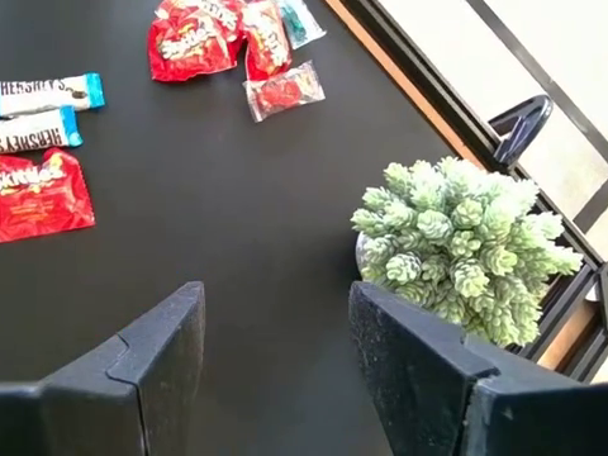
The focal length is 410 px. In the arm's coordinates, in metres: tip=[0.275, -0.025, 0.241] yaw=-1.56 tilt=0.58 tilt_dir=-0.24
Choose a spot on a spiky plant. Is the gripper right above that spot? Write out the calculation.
Spiky plant: pixel (461, 247)
Spot straight below the gripper: (211, 306)
Gap right in the image ≈ 0.157 m
Gap up in the image ≈ 0.038 m
Image right, in the arm's axes = (cos(yaw), sin(yaw)) = (cos(-1.56), sin(-1.56)) = (0.011, -1.000)
Image up, in the arm's axes = (-sin(yaw), cos(yaw)) = (1.000, 0.011)
Move = gap right × image right + gap up × image up = 0.157 × (0.011, -1.000) + 0.038 × (1.000, 0.011) = (0.040, -0.157) m
Target = tip + move = (0.275, -0.025) + (0.040, -0.157) = (0.315, -0.182) m
Distance to move = √(0.040² + (-0.157)²) = 0.162 m
Lined up (within 0.02 m)? 0.162 ≥ 0.02, so no
